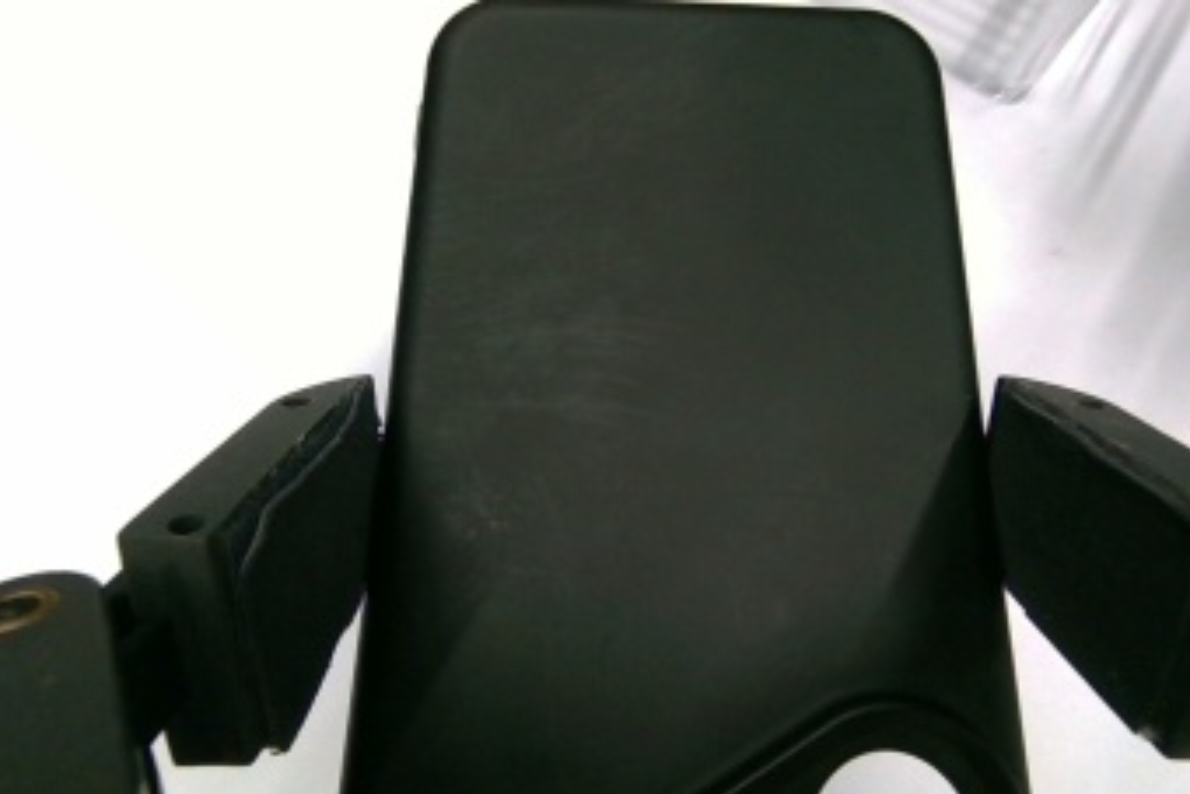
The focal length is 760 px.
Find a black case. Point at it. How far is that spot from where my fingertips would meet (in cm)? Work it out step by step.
Where the fingertips would meet: at (701, 433), depth ~ 11.2 cm
Black case: at (687, 599), depth ~ 8.3 cm
Forward = object depth - fingertip depth = 8.3 - 11.2 = -2.9 cm
Right of the fingertips ~ -0.4 cm
Down from the fingertips ~ 1.8 cm
Straight-line distance = sqrt(forward**2 + right**2 + down**2) = sqrt((-2.9)**2 + (-0.4)**2 + 1.8**2) = 3.4 cm
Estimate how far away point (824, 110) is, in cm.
10.1
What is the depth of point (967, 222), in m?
0.253
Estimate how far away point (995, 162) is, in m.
0.262
